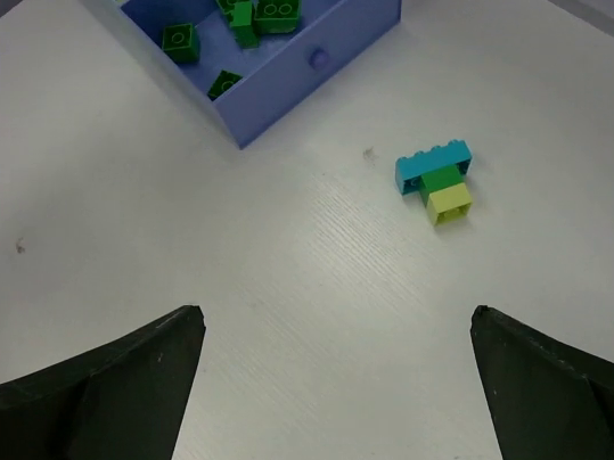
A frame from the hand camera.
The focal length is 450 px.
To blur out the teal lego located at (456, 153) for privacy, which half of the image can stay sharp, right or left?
left
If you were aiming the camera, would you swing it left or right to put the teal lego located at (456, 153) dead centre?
right
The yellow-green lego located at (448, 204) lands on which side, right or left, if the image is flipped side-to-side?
left
